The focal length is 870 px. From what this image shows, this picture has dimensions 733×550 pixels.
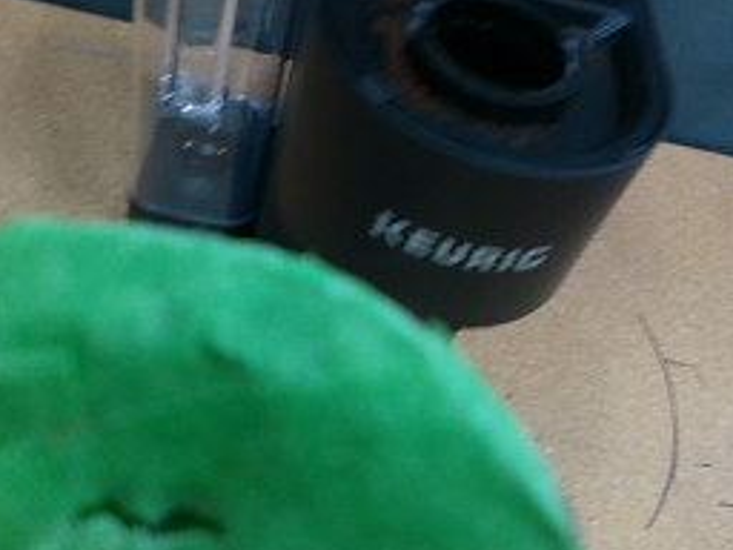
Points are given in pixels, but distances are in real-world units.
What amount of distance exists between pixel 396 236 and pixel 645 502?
0.323m

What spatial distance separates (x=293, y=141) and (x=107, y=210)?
0.950 feet

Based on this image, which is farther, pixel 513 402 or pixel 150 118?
pixel 513 402

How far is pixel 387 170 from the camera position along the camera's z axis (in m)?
0.255

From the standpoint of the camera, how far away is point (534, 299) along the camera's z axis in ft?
0.950

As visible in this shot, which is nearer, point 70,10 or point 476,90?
point 476,90

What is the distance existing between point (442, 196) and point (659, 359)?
0.386 m

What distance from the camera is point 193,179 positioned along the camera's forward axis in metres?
0.507

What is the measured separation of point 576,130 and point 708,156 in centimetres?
52.7

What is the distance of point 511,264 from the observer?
0.269m

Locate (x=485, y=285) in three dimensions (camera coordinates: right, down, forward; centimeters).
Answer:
(3.8, 0.3, 27.6)

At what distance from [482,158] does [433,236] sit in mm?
33

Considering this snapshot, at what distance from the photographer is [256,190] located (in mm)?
512

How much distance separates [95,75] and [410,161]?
43.6cm

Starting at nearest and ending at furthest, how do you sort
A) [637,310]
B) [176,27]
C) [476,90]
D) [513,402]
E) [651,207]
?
[476,90] → [176,27] → [513,402] → [637,310] → [651,207]

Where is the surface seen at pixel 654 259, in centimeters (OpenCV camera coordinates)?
(21.2, -1.2, 64.8)

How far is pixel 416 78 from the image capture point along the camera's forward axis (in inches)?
10.37

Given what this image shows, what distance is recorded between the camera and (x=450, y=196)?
25.0 cm

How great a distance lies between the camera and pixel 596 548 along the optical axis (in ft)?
1.601

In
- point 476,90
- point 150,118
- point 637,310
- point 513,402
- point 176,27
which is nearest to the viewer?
point 476,90

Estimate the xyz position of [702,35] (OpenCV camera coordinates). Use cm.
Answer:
(26.6, -18.9, 69.6)

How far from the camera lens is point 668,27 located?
690mm

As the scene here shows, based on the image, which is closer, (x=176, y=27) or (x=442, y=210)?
(x=442, y=210)
